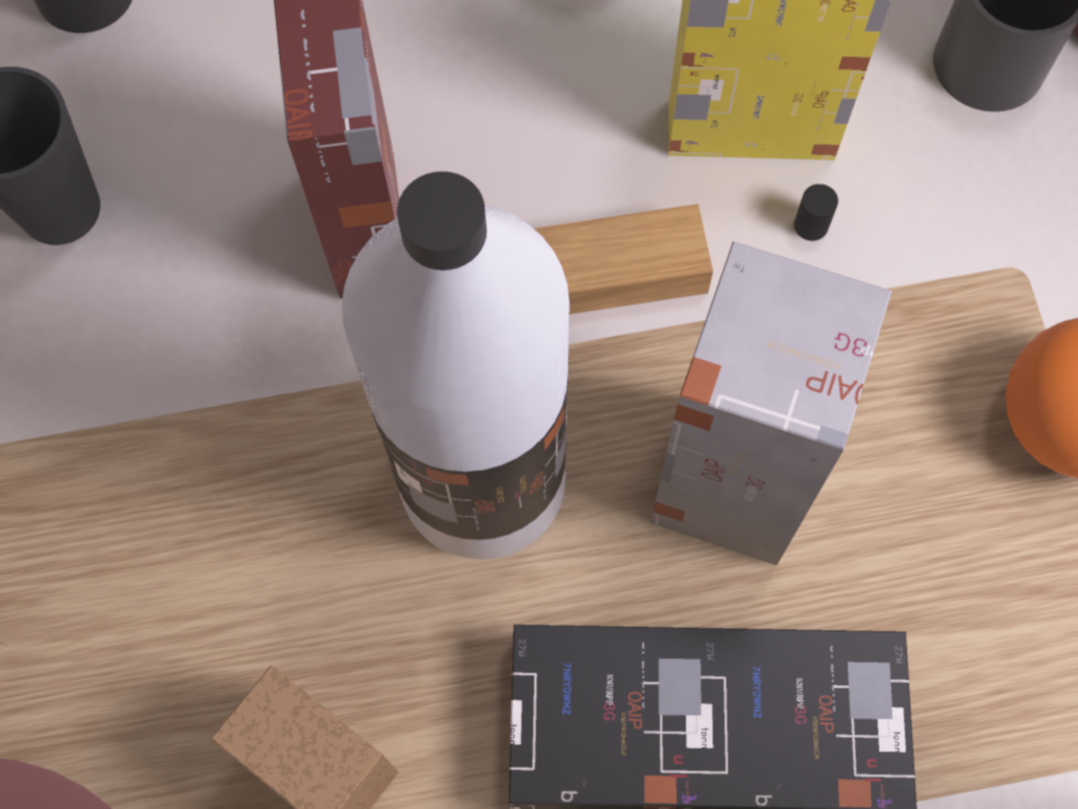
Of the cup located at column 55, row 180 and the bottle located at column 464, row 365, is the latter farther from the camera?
No
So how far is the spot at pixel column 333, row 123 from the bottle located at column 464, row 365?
Approximately 17.6 cm
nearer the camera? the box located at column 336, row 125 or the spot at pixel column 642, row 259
The box located at column 336, row 125
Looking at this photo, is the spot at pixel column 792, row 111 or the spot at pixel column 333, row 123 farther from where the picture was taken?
The spot at pixel column 792, row 111
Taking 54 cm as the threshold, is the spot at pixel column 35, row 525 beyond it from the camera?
Yes
